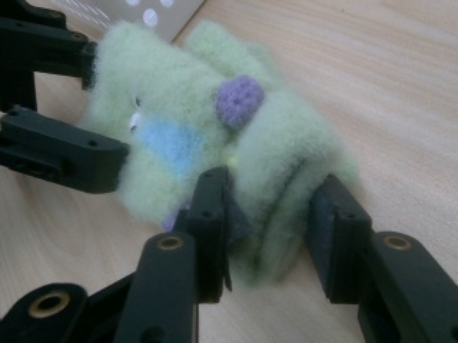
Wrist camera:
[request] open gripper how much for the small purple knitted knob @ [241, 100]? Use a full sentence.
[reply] The span of the small purple knitted knob @ [241, 100] from edge to edge is 1.5 cm.
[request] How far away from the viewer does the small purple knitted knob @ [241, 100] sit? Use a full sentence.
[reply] From where the picture was taken, the small purple knitted knob @ [241, 100] is about 8.6 cm away.
